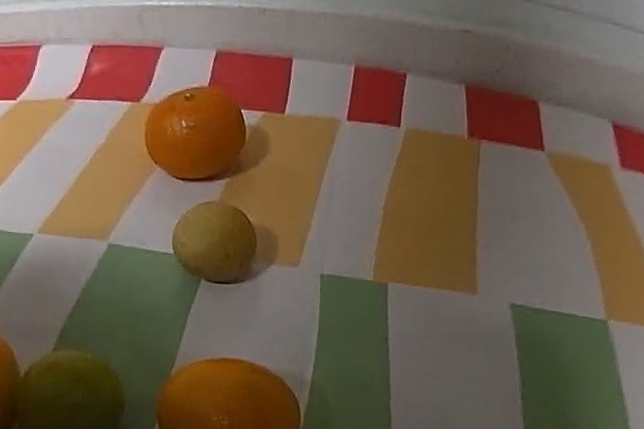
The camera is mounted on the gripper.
For a two-finger grasp, how wide is the tan round fruit seen at x=210, y=237, in cm? Answer in JSON.
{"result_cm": 2.8}
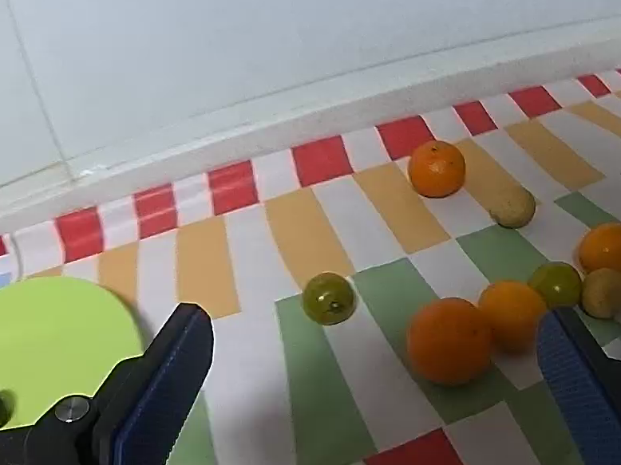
For a two-finger grasp, how wide is the large orange seen at x=448, y=335, in cm? Answer in JSON.
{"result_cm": 3.8}
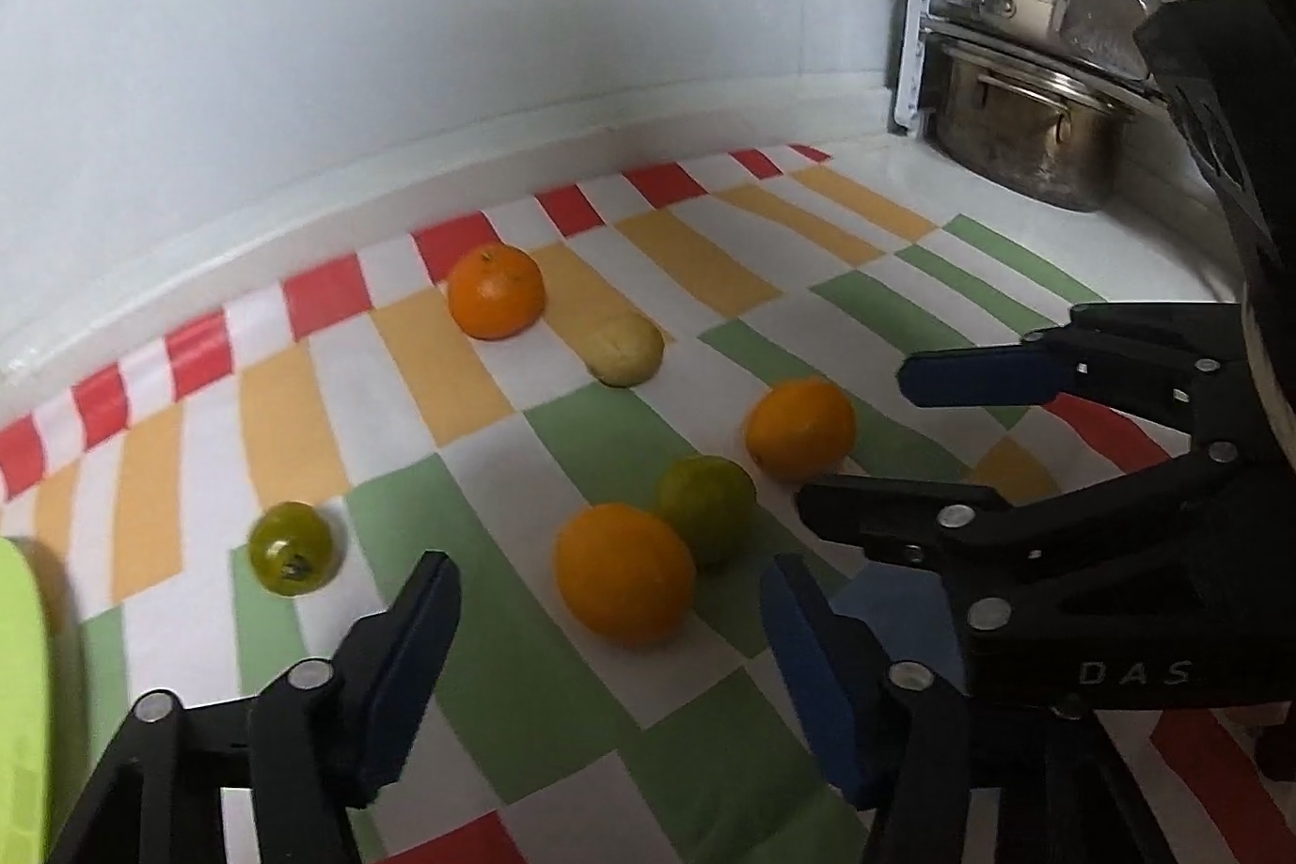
For a two-finger grasp, how wide is the orange seen at x=624, y=567, in cm? Answer in JSON.
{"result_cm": 3.6}
